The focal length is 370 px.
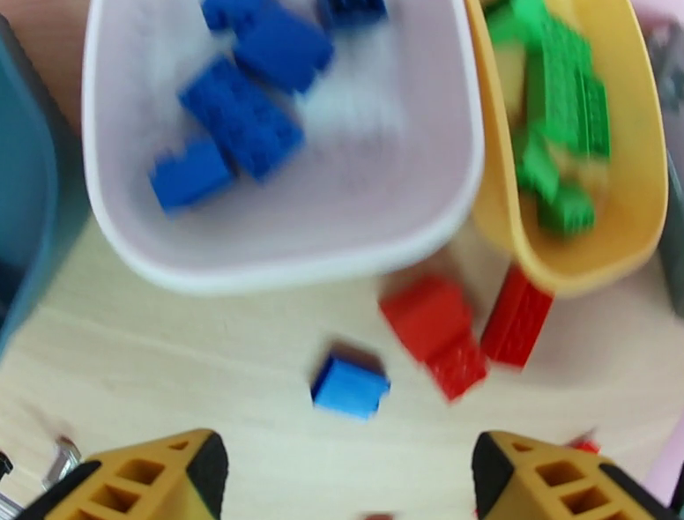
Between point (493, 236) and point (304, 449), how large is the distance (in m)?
0.18

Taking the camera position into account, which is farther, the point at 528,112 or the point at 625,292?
the point at 625,292

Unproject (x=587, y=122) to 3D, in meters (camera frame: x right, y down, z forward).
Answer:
(0.169, -0.096, 0.197)

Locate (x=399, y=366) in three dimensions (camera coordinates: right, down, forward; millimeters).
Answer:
(37, 68, 231)

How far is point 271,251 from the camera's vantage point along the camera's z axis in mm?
152

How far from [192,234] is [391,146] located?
0.375 ft

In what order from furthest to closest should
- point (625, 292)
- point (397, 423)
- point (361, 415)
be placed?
point (625, 292), point (397, 423), point (361, 415)

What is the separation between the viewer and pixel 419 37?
0.521ft

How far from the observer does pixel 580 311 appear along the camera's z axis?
10.17 inches

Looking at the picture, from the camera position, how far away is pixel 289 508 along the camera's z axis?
0.792 ft

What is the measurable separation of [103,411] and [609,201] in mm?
405

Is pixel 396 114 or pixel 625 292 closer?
pixel 396 114

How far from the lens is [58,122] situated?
12.8cm

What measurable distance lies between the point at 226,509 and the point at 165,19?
344 mm

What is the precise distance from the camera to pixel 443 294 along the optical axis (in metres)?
0.19

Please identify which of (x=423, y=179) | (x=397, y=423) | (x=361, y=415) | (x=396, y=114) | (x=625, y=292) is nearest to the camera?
(x=423, y=179)

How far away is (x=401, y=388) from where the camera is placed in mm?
235

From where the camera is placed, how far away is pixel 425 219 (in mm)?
151

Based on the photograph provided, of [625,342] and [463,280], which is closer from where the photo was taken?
[463,280]

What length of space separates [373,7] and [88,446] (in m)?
0.35

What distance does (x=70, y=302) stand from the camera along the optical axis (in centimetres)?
18.1

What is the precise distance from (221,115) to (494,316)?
0.671ft

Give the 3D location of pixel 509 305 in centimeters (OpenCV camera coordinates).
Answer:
(10.8, 2.9, 22.2)
